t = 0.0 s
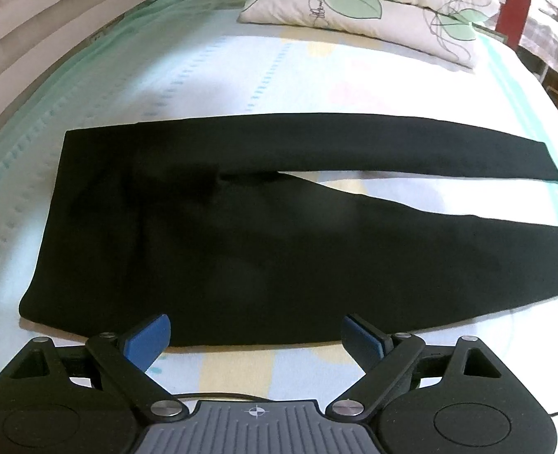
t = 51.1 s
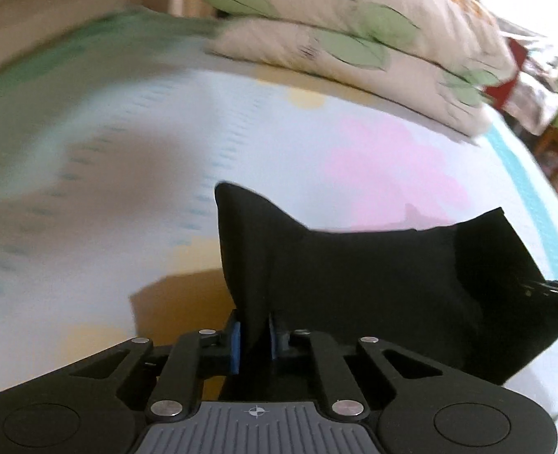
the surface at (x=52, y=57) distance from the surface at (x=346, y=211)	638 millimetres.
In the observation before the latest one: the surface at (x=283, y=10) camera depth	562 millimetres.
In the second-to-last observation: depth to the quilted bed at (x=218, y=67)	498 millimetres.
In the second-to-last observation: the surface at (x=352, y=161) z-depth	363 millimetres.
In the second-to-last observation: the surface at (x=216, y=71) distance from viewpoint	488 millimetres.
